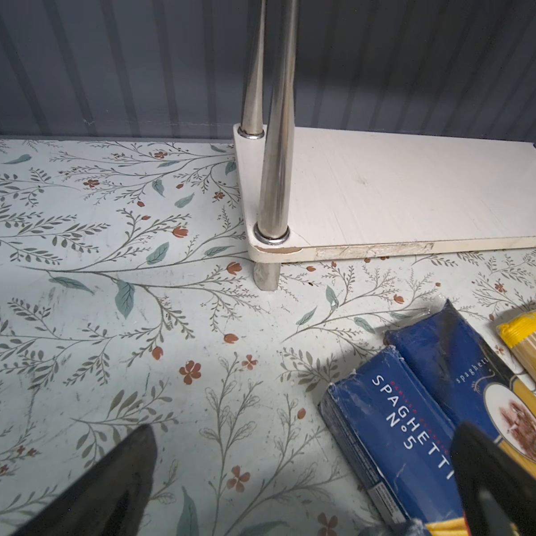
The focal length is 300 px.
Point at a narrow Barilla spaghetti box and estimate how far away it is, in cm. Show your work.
Position in the image: (385, 419)
Edge pixels: (356, 473), (446, 418)
Size in the image = √((446 − 356)² + (473 − 418)²) = 105 px
Real size ≈ 7.1 cm
Distance from the camera = focal length × real size / size in the image = 300 × 7.1 / 105 = 20.3 cm
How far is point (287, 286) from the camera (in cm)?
30.3
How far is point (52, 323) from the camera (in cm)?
24.0
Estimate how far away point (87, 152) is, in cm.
38.2
